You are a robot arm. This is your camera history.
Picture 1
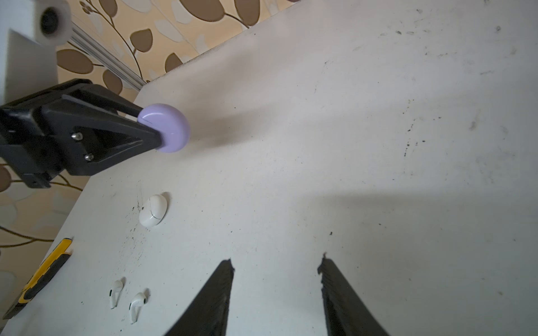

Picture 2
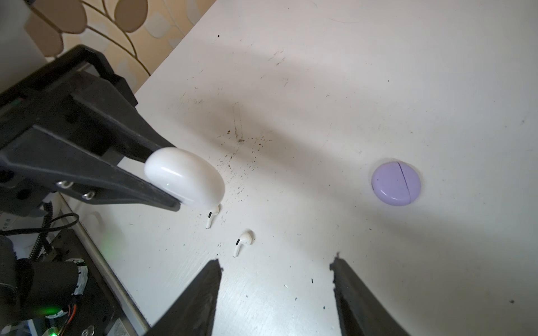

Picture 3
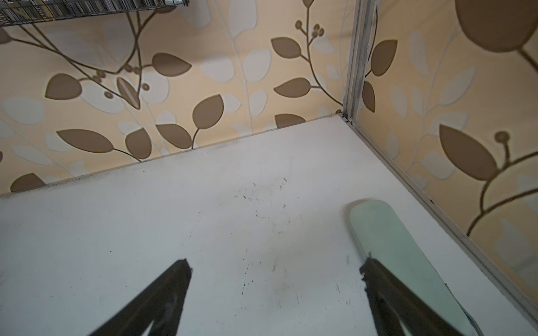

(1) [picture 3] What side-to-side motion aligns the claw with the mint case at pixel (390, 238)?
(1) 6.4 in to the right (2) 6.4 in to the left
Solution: (1) 6.4 in to the right
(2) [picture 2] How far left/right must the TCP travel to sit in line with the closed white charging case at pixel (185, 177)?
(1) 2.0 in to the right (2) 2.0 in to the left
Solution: (2) 2.0 in to the left
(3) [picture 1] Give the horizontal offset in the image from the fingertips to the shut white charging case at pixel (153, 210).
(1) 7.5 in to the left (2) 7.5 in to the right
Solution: (1) 7.5 in to the left
